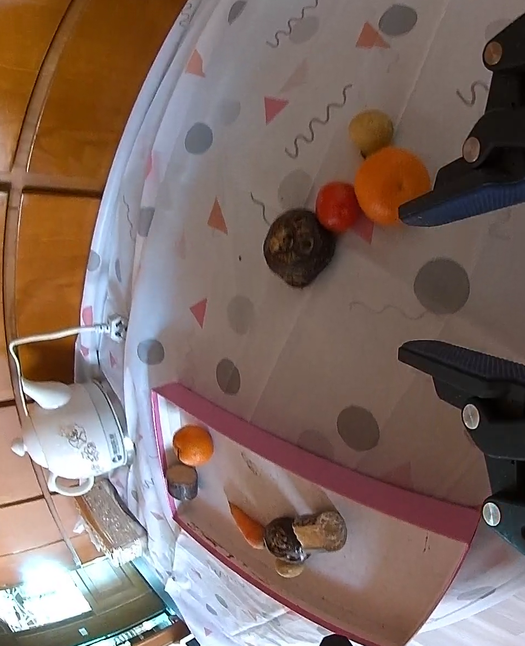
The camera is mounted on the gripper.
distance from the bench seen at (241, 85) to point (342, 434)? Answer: about 300 millimeters
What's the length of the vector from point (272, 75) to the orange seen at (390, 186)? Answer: about 172 millimeters
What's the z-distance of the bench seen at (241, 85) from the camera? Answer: about 249 millimeters
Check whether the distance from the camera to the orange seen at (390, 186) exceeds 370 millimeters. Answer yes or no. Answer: no
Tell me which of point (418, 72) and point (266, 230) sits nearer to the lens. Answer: point (418, 72)
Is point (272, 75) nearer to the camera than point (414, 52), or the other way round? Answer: point (414, 52)
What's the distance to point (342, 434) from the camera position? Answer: about 215 millimeters
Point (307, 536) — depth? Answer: about 207 millimeters
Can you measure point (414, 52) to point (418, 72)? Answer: about 17 millimeters
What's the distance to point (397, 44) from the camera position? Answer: about 154 millimeters
